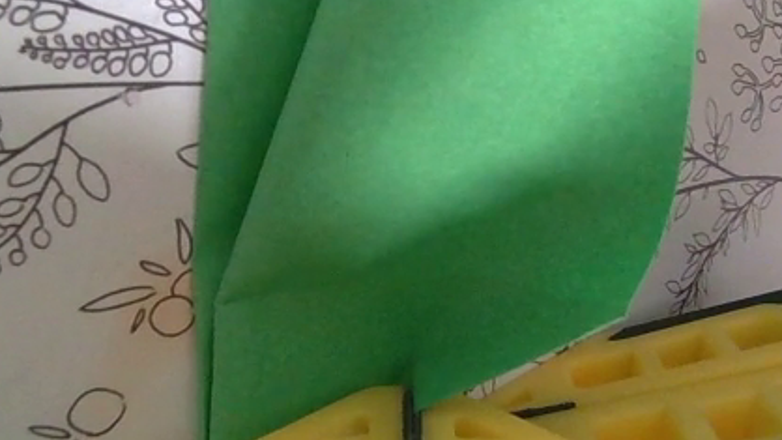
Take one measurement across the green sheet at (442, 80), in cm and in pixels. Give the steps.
Physical span ≈ 5.2 cm
Opposite edges: (208, 66), (687, 95)
Span in pixels = sqrt((687 - 208)^2 + (95 - 66)^2) = 480 px
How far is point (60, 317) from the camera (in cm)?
7.7
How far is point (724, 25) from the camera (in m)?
0.136
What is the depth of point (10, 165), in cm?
7.2
